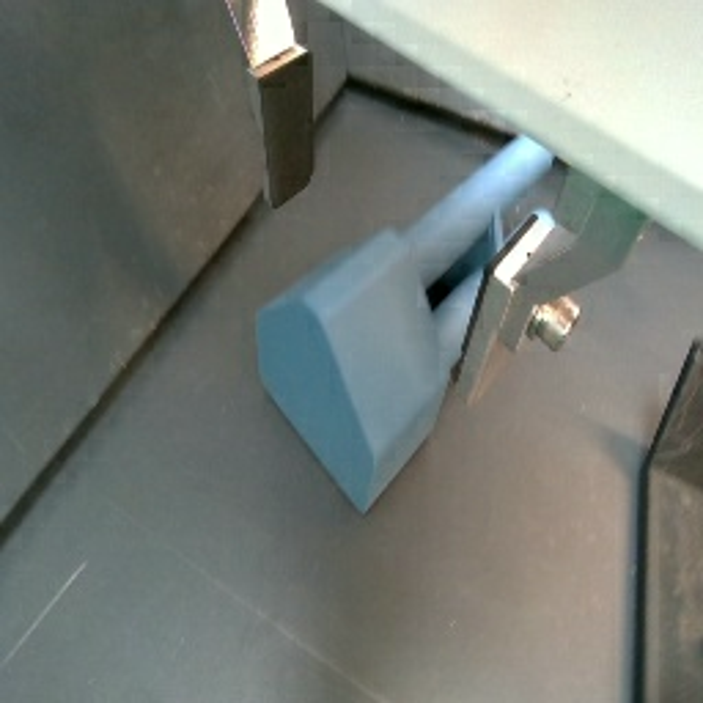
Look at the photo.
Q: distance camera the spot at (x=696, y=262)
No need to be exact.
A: Close to 24 centimeters.
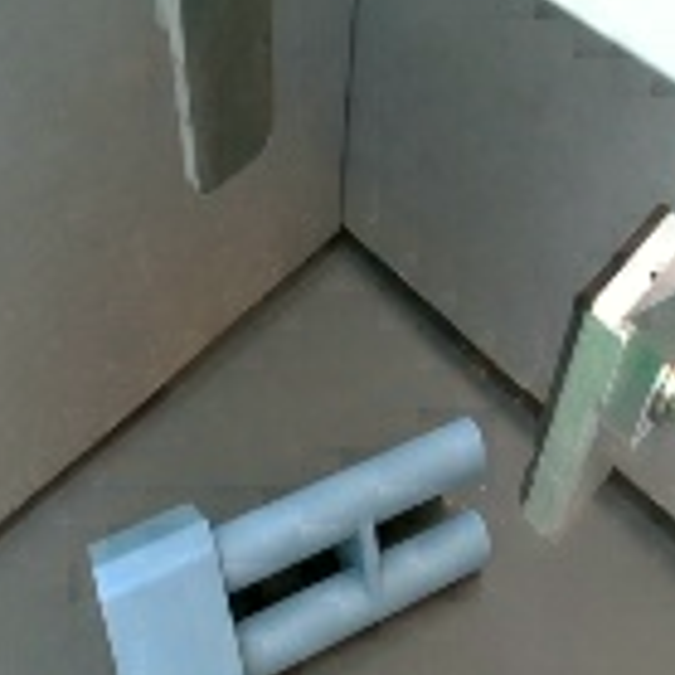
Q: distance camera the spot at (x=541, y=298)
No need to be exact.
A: Close to 36 centimeters.
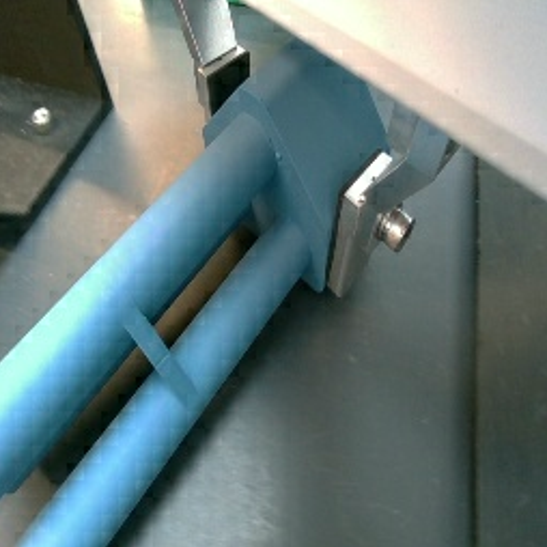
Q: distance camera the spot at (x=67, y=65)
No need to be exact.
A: Close to 19 centimeters.
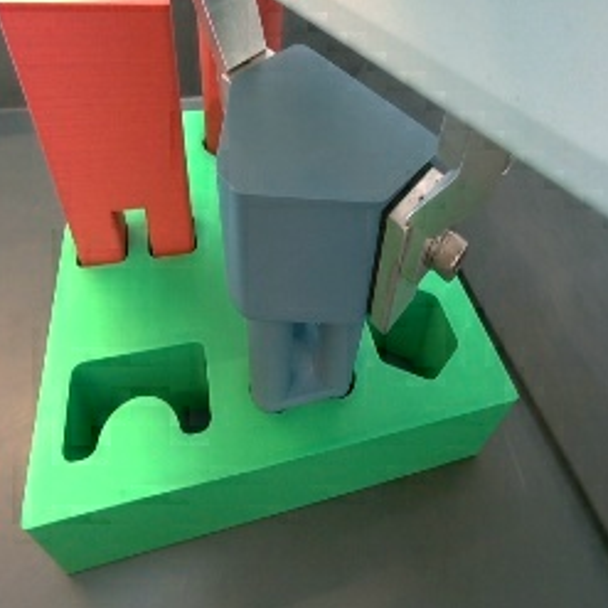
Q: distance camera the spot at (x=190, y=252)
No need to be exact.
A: Close to 22 centimeters.
